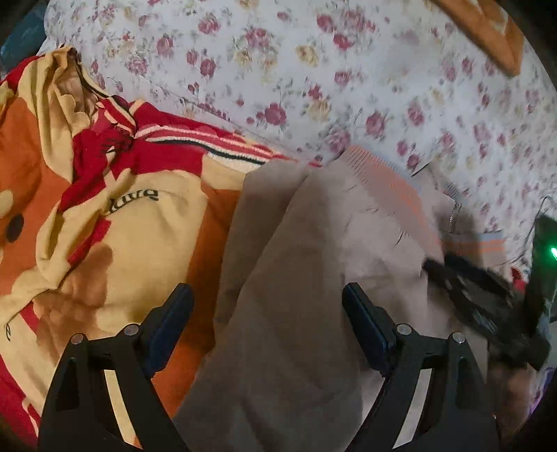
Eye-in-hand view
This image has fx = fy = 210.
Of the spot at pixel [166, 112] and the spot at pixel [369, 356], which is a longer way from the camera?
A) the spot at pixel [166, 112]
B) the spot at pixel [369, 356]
A
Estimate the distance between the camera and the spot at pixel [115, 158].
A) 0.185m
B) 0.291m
A
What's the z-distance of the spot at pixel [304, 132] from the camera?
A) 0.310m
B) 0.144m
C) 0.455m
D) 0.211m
D
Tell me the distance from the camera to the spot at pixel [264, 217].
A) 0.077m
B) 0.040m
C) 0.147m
C
